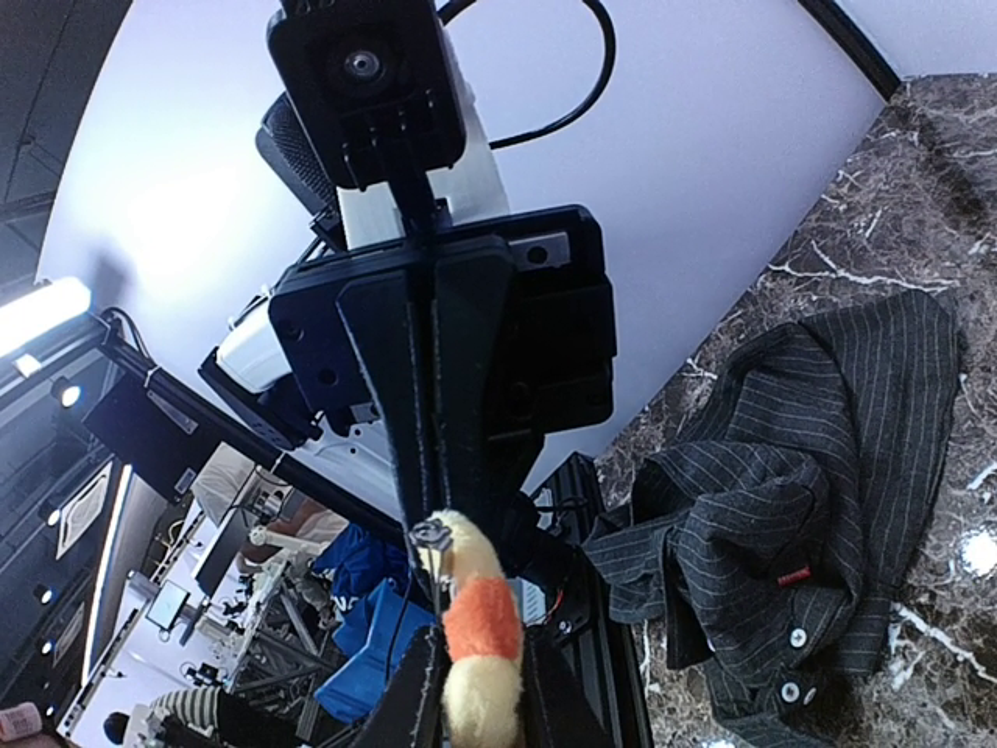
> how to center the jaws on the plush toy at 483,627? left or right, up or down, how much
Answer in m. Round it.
left 0.00 metres / up 0.02 metres
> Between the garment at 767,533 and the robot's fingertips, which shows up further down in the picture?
the robot's fingertips
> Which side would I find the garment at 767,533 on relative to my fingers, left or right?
right
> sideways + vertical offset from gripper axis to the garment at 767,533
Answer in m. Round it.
right 0.16 metres / down 0.11 metres
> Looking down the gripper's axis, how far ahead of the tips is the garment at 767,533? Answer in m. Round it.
~0.14 metres
